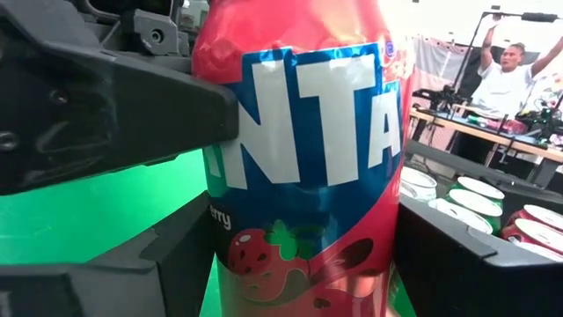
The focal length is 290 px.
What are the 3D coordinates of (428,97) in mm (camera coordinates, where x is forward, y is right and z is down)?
(2966, 1555, -628)

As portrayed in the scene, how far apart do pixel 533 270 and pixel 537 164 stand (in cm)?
298.0

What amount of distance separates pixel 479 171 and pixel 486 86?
1092mm

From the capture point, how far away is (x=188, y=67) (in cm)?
15.2

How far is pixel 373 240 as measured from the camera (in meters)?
0.08

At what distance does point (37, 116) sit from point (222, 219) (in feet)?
0.20

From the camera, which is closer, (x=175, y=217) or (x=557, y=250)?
(x=175, y=217)

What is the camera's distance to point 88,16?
5.05 inches

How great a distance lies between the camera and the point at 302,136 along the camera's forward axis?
6.6 cm

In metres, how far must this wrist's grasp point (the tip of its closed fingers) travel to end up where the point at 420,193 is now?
0.27

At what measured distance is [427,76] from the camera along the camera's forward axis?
10.478ft

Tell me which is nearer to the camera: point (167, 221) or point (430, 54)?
point (167, 221)

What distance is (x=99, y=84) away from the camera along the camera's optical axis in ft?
0.24

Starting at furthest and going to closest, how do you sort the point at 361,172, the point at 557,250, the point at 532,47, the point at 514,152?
1. the point at 532,47
2. the point at 514,152
3. the point at 557,250
4. the point at 361,172

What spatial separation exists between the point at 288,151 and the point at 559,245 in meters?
0.33

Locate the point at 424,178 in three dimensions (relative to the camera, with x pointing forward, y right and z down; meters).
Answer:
(0.354, 0.180, 0.026)

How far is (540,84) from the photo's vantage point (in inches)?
106.37

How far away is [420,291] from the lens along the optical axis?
0.08 meters

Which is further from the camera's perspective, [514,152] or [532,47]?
[532,47]

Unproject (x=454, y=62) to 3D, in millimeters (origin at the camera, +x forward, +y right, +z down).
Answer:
(3021, 1863, -1008)

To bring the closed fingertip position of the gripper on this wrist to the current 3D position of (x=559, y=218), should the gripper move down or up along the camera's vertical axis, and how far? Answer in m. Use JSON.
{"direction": "down", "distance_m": 0.051}

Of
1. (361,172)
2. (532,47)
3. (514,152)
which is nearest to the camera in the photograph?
(361,172)

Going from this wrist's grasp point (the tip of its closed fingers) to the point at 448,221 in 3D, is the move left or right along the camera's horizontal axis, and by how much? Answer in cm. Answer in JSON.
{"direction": "right", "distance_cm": 3.5}

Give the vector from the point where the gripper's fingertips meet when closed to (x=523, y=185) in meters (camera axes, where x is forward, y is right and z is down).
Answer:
(1.952, 1.772, 0.187)

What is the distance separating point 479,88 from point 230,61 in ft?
11.87

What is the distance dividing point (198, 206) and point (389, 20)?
7.3 cm

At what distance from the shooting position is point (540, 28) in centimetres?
265.2
